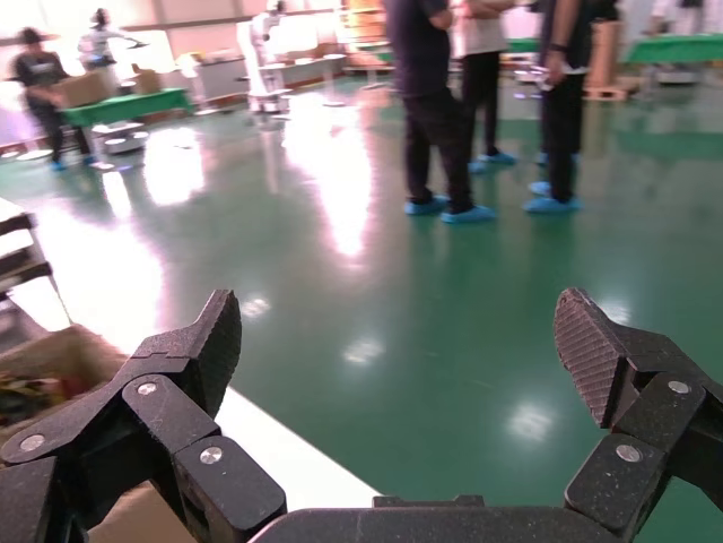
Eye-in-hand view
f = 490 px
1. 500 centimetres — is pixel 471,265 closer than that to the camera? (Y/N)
Y
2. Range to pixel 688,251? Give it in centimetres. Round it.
239 centimetres
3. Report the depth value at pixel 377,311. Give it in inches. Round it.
85 inches
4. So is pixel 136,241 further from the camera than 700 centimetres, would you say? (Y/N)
N
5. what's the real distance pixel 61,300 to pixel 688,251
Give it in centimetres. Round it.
263 centimetres
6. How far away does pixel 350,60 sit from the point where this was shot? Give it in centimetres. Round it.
691 centimetres
